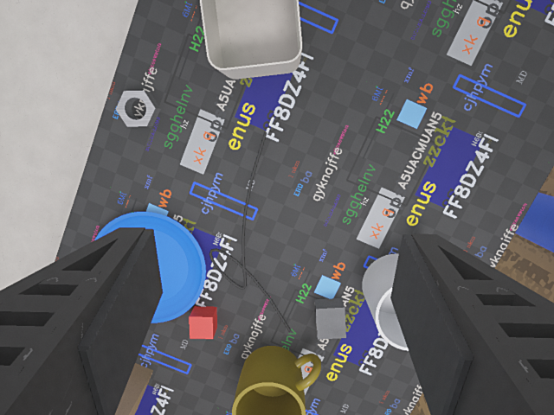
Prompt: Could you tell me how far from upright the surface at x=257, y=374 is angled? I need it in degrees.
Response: About 1°

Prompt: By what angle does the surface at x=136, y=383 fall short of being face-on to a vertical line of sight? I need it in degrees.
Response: About 90°

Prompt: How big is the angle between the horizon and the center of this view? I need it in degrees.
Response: About 78°

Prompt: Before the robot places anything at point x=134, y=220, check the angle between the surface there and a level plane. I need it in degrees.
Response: About 26°

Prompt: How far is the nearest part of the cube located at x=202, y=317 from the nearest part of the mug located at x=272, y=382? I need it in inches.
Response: About 2.1 inches

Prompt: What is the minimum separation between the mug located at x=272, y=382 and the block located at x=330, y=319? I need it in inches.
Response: About 0.7 inches

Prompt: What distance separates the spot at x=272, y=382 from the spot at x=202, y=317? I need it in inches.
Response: About 4.4 inches

